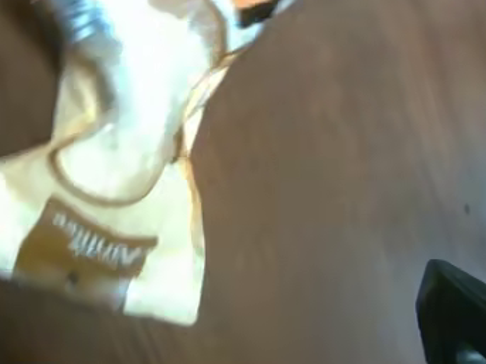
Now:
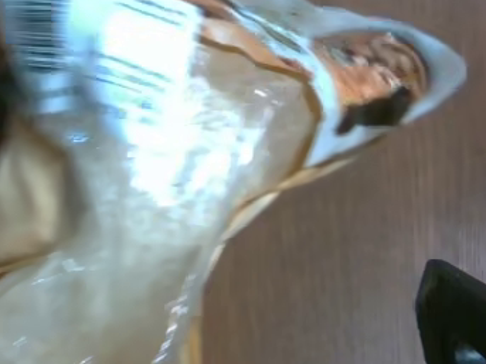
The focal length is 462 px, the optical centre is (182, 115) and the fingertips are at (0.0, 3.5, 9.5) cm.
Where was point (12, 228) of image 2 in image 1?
[73, 119]
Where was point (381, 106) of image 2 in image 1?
[265, 8]
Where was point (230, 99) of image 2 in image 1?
[171, 16]
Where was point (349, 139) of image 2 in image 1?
[251, 30]
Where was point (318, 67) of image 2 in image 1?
out of view
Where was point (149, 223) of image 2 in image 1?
[147, 97]
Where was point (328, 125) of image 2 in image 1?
[231, 23]
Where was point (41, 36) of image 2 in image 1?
out of view
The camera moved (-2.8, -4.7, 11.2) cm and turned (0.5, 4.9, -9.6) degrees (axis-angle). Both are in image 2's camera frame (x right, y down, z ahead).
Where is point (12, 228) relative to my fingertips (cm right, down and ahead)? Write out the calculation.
Same point in image 1: (73, 119)
Lens distortion: small
Corrected for the turn = (73, 119) rotated by (-0.5, -4.9, 9.6) degrees = (31, 101)
Parallax in y = 101 − 228 = -127 px
Pixels from centre = 101 − 115 = -14 px
Depth = (focal length × move down − pixels from centre × move ahead) ÷ parallax = (462 × (-4.7) − (-14) × 11.2) ÷ (-127) = (-2171.4 − (-156.8)) ÷ (-127) = -2014.6 ÷ (-127) = 15.9 cm
Right of the camera = (x − centre x) × depth ÷ focal length = (12 − 182) × 15.9 ÷ 462 = -5.9 cm
Down from the camera = (y − centre y) × depth ÷ focal length = (228 − 115) × 15.9 ÷ 462 = 3.9 cm
Offset = (right, down, depth) − fingertips = (-5.9, 3.9, 15.9) − (0.0, 3.5, 9.5) = (-5.9, 0.4, 6.4) cm
Between the fingers? no
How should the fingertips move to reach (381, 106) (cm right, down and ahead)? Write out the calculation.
Same point in image 1: (265, 8)
Lens distortion: small
Corrected for the turn = (265, 8) rotated by (-0.5, -4.9, 9.6) degrees = (241, 25)
Parallax in x = 241 − 381 = -140 px
Pixels from centre = 241 − 182 = 59 px
Depth = (focal length × move right − pixels from centre × move ahead) ÷ parallax = (462 × (-2.8) − 59 × 11.2) ÷ (-140) = (-1293.6 − 660.8) ÷ (-140) = -1954.4 ÷ (-140) = 14.0 cm
Right of the camera = (x − centre x) × depth ÷ focal length = (381 − 182) × 14.0 ÷ 462 = 6.0 cm
Down from the camera = (y − centre y) × depth ÷ focal length = (106 − 115) × 14.0 ÷ 462 = -0.3 cm
Offset = (right, down, depth) − fingertips = (6.0, -0.3, 14.0) − (0.0, 3.5, 9.5) = (6.0, -3.8, 4.5) cm
Between the fingers? no
